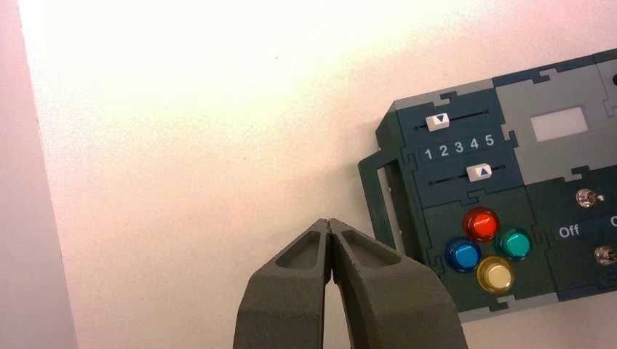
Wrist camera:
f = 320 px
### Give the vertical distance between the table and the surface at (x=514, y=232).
It's 3.6 inches up.

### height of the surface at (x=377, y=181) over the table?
It's 2.6 inches up.

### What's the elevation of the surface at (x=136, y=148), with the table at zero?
It's 0.0 inches up.

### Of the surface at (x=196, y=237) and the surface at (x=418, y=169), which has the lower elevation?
The surface at (x=196, y=237) is lower.

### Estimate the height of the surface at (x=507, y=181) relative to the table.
It's 3.4 inches up.

